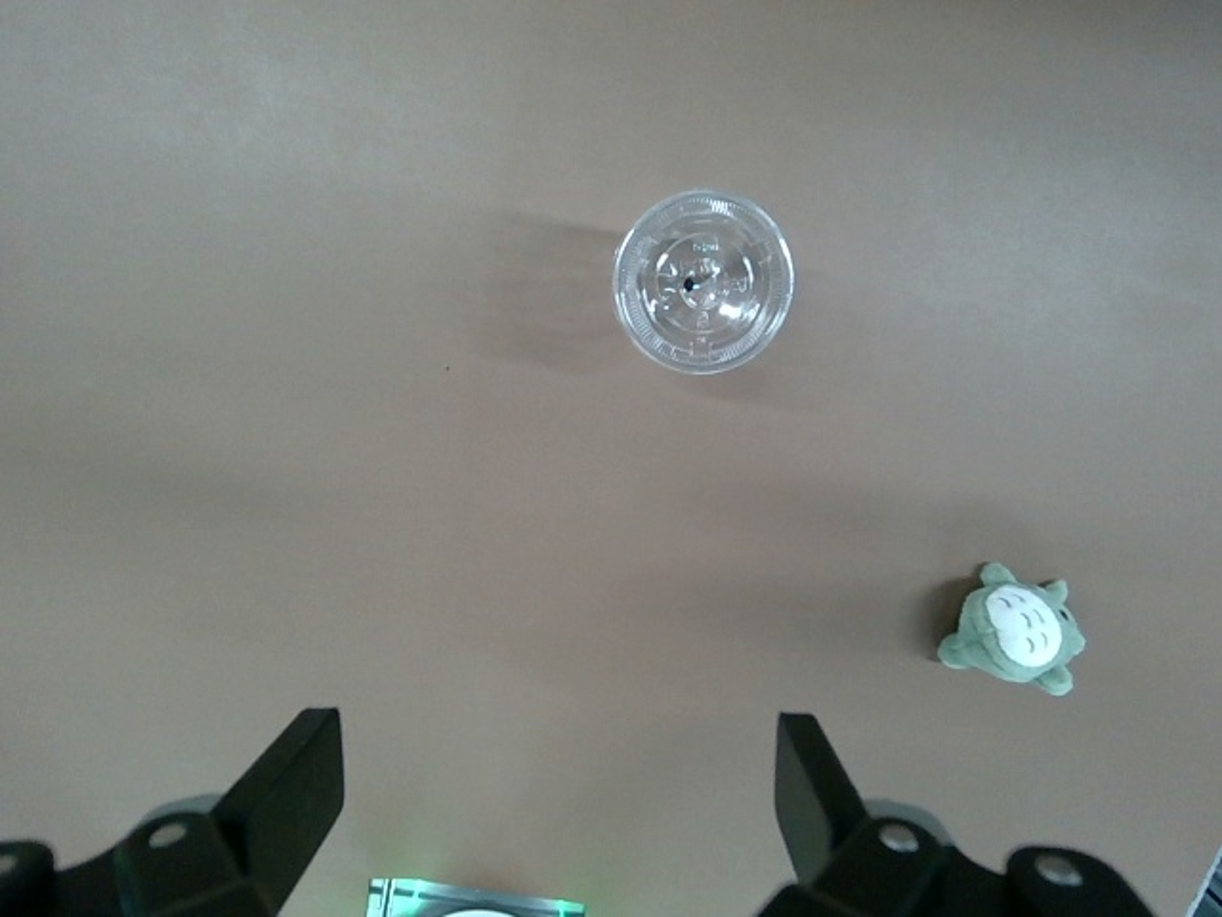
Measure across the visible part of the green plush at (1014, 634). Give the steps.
Actual size ~ 7.5 cm
Edges: (1002, 679), (1028, 585)
Size in pixels = sqrt((1028 - 1002)**2 + (679 - 585)**2) = 98 px
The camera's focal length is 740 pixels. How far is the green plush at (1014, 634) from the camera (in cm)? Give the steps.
Depth = focal length * actual size / size in pixels = 740 * 7.5 / 98 = 56.6 cm
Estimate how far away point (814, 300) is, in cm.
55.0
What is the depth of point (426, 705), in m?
0.618
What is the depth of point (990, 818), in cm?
67.4
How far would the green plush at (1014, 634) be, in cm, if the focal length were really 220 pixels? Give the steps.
Depth = focal length * actual size / size in pixels = 220 * 7.5 / 98 = 16.8 cm
